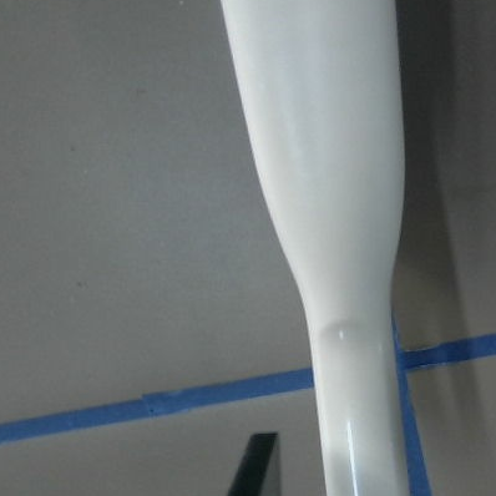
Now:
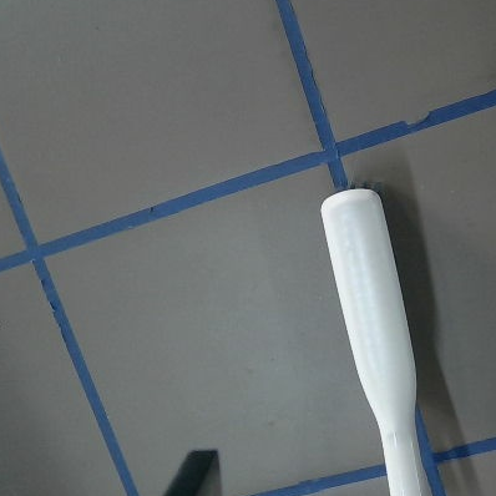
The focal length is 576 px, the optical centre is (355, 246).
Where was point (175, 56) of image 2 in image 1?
out of view
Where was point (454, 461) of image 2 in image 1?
[440, 368]
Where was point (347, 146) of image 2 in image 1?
out of view
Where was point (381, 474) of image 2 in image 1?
[304, 386]
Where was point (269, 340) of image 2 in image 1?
[64, 103]
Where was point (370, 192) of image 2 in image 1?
out of view
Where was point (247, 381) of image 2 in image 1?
[21, 195]
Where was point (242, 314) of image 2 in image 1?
out of view
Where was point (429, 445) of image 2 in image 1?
[397, 338]
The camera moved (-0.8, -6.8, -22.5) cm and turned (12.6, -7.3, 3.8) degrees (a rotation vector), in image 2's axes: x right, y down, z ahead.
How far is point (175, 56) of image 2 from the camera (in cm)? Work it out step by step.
In image 1: out of view, so can't triangulate
Estimated depth ~ 39.5 cm
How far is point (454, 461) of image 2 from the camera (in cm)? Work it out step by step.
In image 1: (440, 368)
Lens distortion: small
Without the rotation = (440, 368) rotated by (-12.6, 7.3, -3.8) degrees = (540, 506)
Parallax in x = 540 - 454 = 86 px
Pixels from centre = 540 - 355 = 185 px
Depth = (focal length * move right - pixels from centre * move ahead) / parallax = (576 * (-0.8) - 185 * (-22.5)) / 86 = (-460.8 - (-4162.5)) / 86 = 3701.7 / 86 = 43.0 cm
